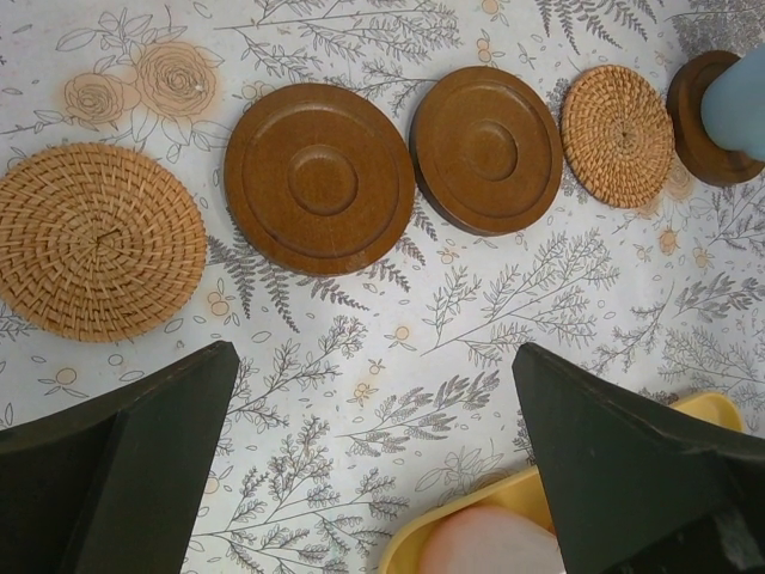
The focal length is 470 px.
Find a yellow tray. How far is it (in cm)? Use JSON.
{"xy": [519, 493], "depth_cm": 30.0}
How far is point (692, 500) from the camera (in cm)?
6.5
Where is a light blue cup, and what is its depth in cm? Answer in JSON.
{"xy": [734, 98], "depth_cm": 33.5}
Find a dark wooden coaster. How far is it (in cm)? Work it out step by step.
Location: (319, 173)
Opposite edges: (225, 179), (414, 179)
Apparent span = 414 - 225 = 189 px
Real span: about 10.7 cm
Distance from the camera = focal length * real span / apparent span = 470 * 10.7 / 189 = 26.6 cm
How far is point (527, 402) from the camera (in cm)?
13.9
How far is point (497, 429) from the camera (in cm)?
30.2
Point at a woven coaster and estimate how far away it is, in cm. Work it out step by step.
Location: (102, 232)
Opposite edges: (102, 145), (102, 341)
Apparent span = 341 - 145 = 196 px
Real span: about 9.7 cm
Distance from the camera = focal length * real span / apparent span = 470 * 9.7 / 196 = 23.3 cm
